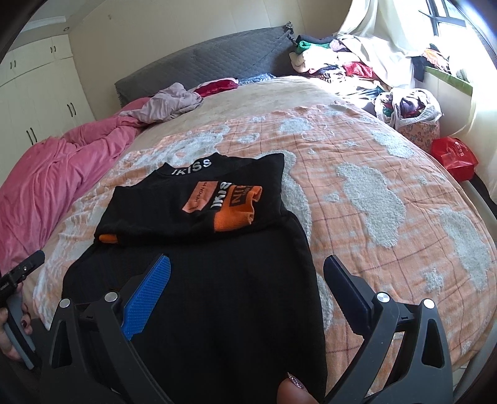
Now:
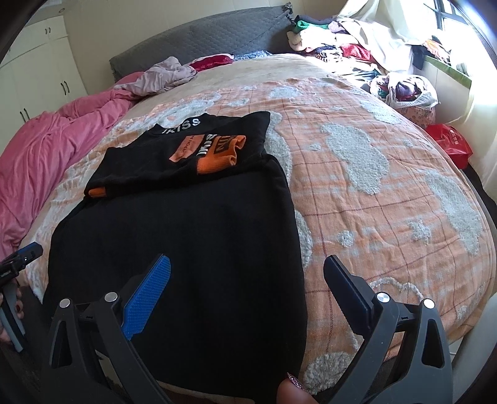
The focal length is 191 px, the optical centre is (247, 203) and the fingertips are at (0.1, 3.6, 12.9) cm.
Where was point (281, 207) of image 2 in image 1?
[303, 274]
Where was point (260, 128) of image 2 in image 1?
[275, 175]
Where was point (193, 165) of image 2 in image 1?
[209, 221]
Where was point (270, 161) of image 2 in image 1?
[290, 220]
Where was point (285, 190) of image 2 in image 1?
[307, 254]
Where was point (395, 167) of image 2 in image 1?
[411, 212]
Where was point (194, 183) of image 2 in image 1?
[211, 240]
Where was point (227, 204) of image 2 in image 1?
[248, 268]
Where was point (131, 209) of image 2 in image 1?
[147, 265]
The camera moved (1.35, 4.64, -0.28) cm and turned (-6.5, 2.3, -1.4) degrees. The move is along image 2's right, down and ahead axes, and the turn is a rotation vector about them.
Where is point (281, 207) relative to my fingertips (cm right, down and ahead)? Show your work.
Match in image 1: (303, 274)
Lens distortion: too large to triangulate
Depth by eye ≈ 18.3 cm
Right of the camera = (x - centre x) × depth / focal length = (281 - 247) × 18.3 / 191 = 3.3 cm
Down from the camera = (y - centre y) × depth / focal length = (207 - 203) × 18.3 / 191 = 0.4 cm
Offset = (right, down, depth) - fingertips = (3.3, 0.4, 18.3) - (0.1, 3.6, 12.9) = (3.2, -3.2, 5.4) cm
Is that point where the fingertips would close? no
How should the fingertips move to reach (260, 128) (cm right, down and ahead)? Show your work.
Match in image 1: (275, 175)
Lens distortion: too large to triangulate
Depth by eye ≈ 29.6 cm
Right of the camera ≈ 2.1 cm
Down from the camera ≈ -12.4 cm
Offset = (right, down, depth) - fingertips = (2.1, -12.4, 29.6) - (0.1, 3.6, 12.9) = (2.0, -16.0, 16.7) cm
Is that point where the fingertips would close? no
